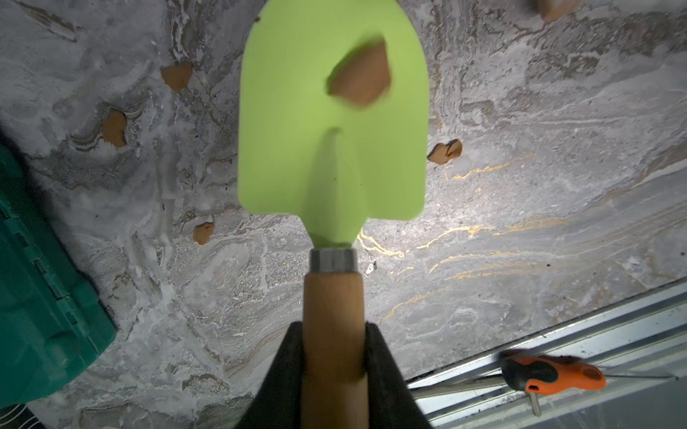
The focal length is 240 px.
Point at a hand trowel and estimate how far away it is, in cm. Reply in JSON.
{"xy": [330, 148], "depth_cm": 9.2}
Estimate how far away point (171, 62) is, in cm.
19.2
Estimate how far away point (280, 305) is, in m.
0.234
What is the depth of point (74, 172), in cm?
21.6
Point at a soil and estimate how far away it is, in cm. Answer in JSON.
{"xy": [360, 76], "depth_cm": 9.1}
